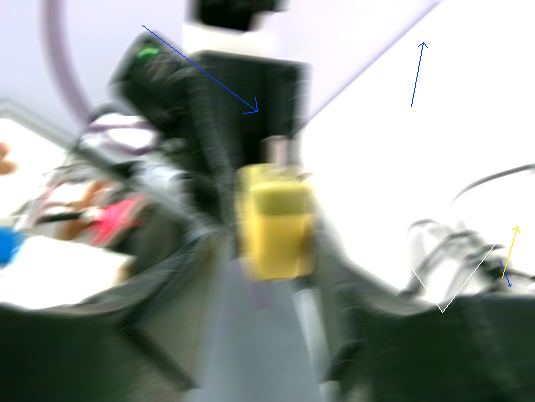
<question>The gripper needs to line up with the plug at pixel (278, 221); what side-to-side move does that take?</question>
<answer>0.7 centimeters right</answer>
